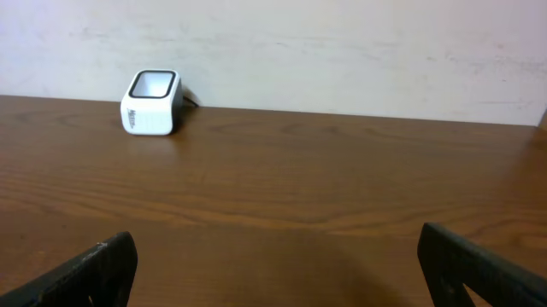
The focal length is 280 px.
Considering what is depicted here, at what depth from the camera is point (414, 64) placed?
1.744 feet

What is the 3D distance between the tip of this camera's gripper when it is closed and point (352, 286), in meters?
0.200

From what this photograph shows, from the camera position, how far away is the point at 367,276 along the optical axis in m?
0.266

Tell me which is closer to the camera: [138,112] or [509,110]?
[138,112]

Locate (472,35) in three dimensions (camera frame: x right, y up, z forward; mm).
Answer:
(366, 213, 499)

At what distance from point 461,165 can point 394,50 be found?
239mm

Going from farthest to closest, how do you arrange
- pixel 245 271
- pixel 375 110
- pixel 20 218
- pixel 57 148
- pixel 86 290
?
1. pixel 375 110
2. pixel 57 148
3. pixel 20 218
4. pixel 245 271
5. pixel 86 290

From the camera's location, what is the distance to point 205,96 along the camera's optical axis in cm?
59.6

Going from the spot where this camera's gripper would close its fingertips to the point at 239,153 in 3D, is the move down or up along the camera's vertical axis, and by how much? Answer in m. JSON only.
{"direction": "up", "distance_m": 0.034}

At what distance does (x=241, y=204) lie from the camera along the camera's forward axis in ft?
1.139

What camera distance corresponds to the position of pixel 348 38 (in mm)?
517

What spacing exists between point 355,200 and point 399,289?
4.83 inches

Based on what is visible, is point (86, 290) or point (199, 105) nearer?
point (86, 290)

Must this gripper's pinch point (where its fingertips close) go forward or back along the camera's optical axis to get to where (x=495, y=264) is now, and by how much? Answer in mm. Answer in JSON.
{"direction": "back", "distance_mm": 29}

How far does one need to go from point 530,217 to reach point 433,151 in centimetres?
16.3

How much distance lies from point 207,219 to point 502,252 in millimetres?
327

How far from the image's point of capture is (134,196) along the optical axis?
35.3 cm

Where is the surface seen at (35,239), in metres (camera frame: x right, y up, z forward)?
(-0.248, -0.092, 0.289)

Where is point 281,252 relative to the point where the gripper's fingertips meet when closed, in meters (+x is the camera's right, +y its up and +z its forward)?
(0.011, -0.069, 0.192)

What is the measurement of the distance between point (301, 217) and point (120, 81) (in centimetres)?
50.0

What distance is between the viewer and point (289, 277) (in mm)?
263

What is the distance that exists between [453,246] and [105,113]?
24.66 inches

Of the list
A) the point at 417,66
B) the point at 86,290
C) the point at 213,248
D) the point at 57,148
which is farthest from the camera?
the point at 417,66

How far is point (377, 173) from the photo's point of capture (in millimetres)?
415

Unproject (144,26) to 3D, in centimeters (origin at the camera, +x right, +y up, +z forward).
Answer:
(-24.4, 24.5, 53.2)

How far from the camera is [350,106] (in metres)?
0.583
